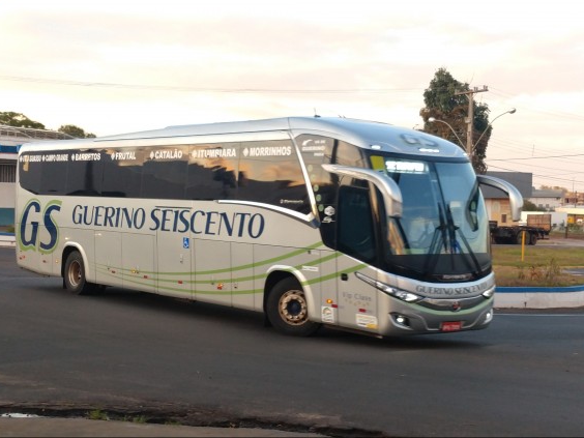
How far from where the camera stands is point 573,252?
5241 cm

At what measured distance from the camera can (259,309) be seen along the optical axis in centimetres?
1540

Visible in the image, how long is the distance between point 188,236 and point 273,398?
7539mm

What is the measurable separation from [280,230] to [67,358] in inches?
173

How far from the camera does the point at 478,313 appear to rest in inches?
551

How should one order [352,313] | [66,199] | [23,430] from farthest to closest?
[66,199] > [352,313] > [23,430]

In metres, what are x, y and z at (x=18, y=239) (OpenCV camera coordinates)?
(-6.81, 0.51, 22.17)

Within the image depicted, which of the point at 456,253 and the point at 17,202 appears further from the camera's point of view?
the point at 17,202

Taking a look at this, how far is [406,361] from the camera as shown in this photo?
1247 centimetres

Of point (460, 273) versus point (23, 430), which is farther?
point (460, 273)

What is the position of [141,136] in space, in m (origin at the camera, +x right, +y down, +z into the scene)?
(-3.13, -1.72, 18.54)

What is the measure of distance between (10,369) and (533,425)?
6417 mm

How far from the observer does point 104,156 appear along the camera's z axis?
1939cm

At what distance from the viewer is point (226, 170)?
16.2 meters

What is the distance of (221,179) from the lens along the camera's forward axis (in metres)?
16.3

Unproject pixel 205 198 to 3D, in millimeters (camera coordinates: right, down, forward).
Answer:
(-1603, -384, 16541)

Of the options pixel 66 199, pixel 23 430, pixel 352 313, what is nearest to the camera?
pixel 23 430

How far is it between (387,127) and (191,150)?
4.27 m

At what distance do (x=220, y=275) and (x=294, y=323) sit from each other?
6.76 feet

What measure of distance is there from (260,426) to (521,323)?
36.5ft

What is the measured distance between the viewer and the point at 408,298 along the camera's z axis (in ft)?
43.3

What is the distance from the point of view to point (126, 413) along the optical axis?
8892mm

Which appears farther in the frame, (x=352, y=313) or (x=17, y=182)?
(x=17, y=182)
